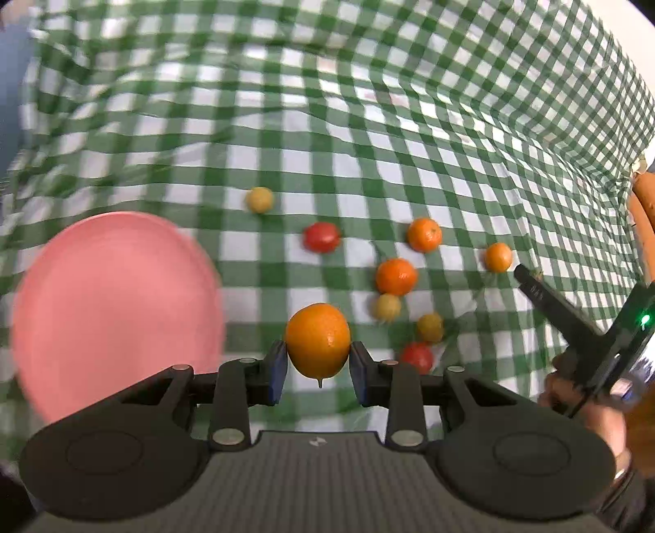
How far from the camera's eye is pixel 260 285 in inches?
10.73

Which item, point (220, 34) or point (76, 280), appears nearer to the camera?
point (76, 280)

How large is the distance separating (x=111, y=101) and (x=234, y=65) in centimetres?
19.1

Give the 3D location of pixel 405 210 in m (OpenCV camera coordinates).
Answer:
(0.105, -0.077, 0.356)

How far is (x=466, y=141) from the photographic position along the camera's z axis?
460 mm

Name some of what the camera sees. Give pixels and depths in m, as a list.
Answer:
- smaller orange fruit (498, 257): 0.342 m
- pink plate (115, 304): 0.219 m

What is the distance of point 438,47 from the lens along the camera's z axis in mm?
420

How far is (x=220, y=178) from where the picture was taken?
1.011 feet

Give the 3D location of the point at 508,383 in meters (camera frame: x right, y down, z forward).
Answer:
(0.227, 0.130, 0.297)

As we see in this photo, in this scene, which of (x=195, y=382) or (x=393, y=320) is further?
(x=393, y=320)

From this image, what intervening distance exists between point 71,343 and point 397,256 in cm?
33.7

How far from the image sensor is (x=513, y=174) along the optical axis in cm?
47.3

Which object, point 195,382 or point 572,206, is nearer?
point 195,382

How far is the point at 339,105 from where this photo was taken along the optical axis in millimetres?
393

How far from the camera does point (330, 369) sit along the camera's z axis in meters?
0.13

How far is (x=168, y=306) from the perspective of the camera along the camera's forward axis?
233 millimetres

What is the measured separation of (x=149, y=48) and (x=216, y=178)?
0.29 meters

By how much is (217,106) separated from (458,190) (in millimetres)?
358
